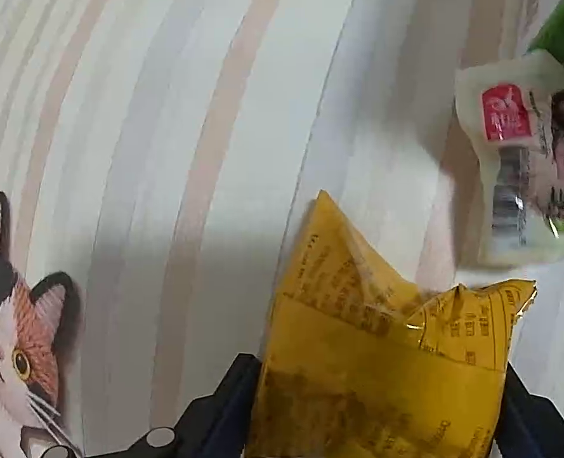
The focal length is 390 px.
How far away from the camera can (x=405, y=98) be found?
0.430 ft

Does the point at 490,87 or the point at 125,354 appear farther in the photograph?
the point at 125,354

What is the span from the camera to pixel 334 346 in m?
0.088

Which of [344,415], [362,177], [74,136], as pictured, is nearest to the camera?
[344,415]

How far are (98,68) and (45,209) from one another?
69 millimetres

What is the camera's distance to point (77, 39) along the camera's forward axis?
0.168m

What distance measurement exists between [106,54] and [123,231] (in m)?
0.086

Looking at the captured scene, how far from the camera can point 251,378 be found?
0.097 metres

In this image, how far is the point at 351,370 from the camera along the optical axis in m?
0.086

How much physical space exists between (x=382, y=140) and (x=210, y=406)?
0.101 meters

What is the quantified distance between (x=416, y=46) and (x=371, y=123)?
0.121 feet

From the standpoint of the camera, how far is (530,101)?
0.313ft

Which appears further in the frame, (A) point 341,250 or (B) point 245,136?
(B) point 245,136

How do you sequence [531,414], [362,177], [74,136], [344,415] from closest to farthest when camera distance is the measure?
1. [531,414]
2. [344,415]
3. [362,177]
4. [74,136]

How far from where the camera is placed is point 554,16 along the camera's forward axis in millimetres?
77

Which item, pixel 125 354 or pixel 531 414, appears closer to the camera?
pixel 531 414

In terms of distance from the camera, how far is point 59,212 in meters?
0.163

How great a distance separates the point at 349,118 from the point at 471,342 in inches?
3.49

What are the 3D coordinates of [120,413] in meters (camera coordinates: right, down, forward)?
(-0.076, 0.079, 0.151)

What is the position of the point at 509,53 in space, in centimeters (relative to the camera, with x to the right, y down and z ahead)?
(8.4, -7.1, 12.3)

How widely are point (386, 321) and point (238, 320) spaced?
70 millimetres

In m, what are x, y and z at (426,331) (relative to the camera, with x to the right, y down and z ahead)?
(0.031, 0.023, 0.080)

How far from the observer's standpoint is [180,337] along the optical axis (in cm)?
14.5
